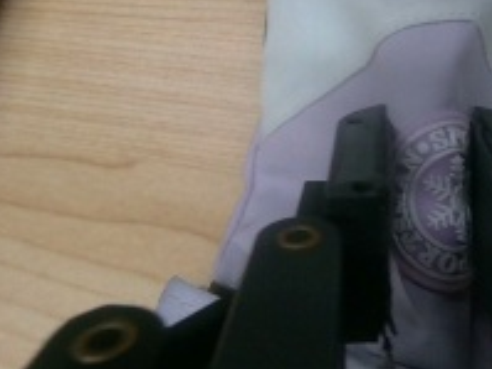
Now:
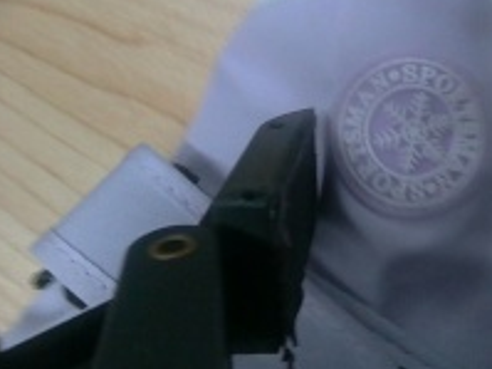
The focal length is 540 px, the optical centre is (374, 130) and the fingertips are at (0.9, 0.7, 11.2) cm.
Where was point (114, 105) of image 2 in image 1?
[124, 235]
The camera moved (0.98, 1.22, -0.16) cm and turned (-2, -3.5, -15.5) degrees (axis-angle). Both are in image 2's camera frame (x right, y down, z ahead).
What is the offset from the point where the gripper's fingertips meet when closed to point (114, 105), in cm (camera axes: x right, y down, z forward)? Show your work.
In image 1: (124, 235)
Lens distortion: small
With the camera's turn undone = (124, 235) rotated by (2, 3.5, 15.5) degrees = (148, 149)
Disparity in y = 149 - 105 = 44 px
Pixels from centre = 149 - 130 = 19 px
Depth = (focal length × move down - pixels from centre × move ahead) / disparity = (540 × 1.22 - 19 × (-0.16)) / 44 = (658.8 - (-3.04)) / 44 = 661.84 / 44 = 15.0 cm
Right of the camera = (x - centre x) × depth / focal length = (114 - 374) × 15.0 / 540 = -7.2 cm
Down from the camera = (y - centre y) × depth / focal length = (105 - 130) × 15.0 / 540 = -0.7 cm
From the fingertips = (right, down, depth) - fingertips = (-7.2, -0.7, 15.0) - (0.9, 0.7, 11.2) = (-8.1, -1.4, 3.8) cm
Between the fingers? no
